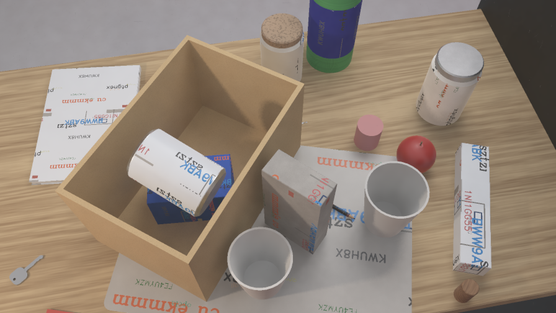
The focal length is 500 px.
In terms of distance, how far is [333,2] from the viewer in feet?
2.621

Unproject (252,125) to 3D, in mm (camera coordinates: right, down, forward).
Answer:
(-45, -53, 875)

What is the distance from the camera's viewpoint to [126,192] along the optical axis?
2.580 feet

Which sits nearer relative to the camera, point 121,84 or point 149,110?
point 149,110

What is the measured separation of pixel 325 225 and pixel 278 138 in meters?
0.142

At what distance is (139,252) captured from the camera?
26.75 inches

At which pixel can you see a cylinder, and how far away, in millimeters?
[368, 132], 823 millimeters

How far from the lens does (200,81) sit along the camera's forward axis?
2.766 feet

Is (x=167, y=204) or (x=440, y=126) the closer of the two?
(x=167, y=204)

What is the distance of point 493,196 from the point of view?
0.816 metres

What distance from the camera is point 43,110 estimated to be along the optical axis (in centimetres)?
89.1

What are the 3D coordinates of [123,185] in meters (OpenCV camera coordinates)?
(-0.236, 0.045, 0.767)

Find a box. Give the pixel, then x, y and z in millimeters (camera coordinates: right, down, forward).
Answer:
(296,200), at (24, 57, 648)

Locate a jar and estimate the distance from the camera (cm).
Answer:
(282,45), 82.0 cm

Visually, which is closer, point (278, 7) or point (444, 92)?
point (444, 92)

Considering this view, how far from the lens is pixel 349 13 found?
2.701 ft

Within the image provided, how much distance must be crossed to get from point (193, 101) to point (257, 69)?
17.6 centimetres

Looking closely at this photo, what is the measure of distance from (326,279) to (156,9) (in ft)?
6.344

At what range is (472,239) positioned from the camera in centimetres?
74.0

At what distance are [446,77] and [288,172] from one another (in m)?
0.321
